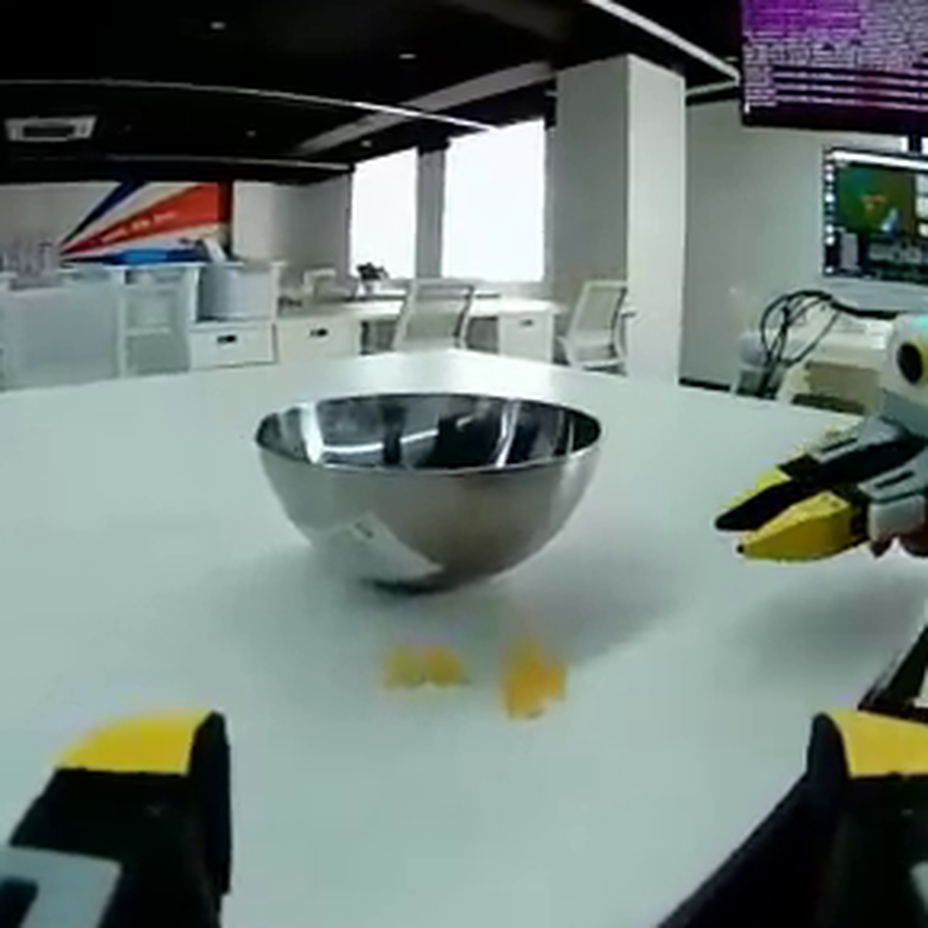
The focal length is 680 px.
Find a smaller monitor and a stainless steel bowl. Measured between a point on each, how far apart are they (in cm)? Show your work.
Smaller monitor: pixel (907, 219), depth ≈ 96.3 cm
Stainless steel bowl: pixel (424, 491), depth ≈ 29.6 cm
Difference in the image plane ≈ 76.2 cm
Depth difference = 96.3 - 29.6 = 66.7 cm
Total distance = sqrt(difference in the image plane^2 + depth difference^2) = sqrt(76.2^2 + 66.7^2) = 101.3 cm
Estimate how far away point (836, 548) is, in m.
0.306
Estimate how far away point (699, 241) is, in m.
5.125
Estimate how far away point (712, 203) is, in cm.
503.1
